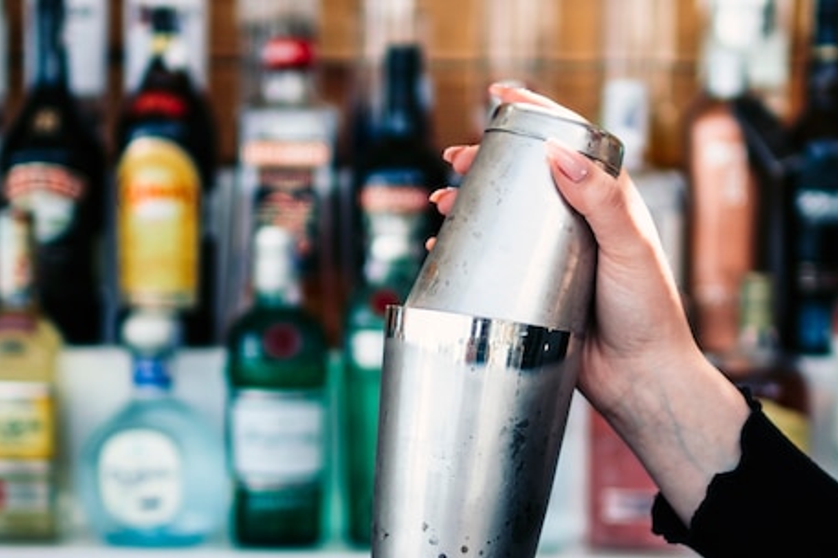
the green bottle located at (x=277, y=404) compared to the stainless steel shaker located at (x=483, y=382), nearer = The stainless steel shaker.
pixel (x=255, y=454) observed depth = 1.73 m.
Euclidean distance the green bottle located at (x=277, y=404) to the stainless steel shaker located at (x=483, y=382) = 0.64 m.
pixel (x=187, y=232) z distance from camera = 1.82 m.
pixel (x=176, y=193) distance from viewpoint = 1.81 m.
